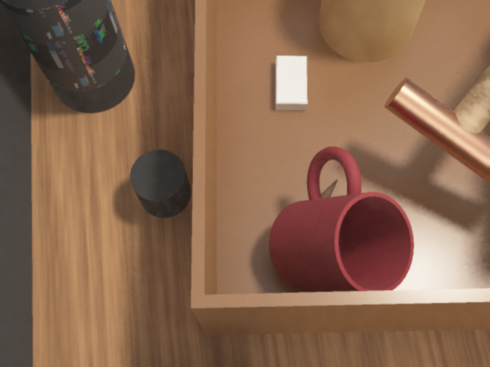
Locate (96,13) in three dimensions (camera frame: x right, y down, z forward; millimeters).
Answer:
(-110, -126, 454)

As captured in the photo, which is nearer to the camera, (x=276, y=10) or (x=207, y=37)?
(x=207, y=37)

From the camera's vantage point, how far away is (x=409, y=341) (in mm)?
479

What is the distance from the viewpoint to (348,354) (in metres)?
0.476

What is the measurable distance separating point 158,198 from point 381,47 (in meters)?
0.241

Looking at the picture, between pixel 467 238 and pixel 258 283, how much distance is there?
0.176 metres

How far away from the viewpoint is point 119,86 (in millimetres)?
544

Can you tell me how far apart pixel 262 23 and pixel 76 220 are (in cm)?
25.4

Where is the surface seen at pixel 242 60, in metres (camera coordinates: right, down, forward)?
(-0.002, -0.115, 0.573)

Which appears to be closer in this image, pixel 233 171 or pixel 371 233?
pixel 371 233

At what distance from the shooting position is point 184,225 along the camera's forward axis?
20.39 inches

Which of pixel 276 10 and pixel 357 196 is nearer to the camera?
pixel 357 196

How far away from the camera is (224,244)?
1.666 feet

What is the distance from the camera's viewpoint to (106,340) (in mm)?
484

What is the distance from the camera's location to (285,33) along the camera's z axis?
1.912ft

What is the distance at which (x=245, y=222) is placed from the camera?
51.4cm

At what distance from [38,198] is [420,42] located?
375 mm
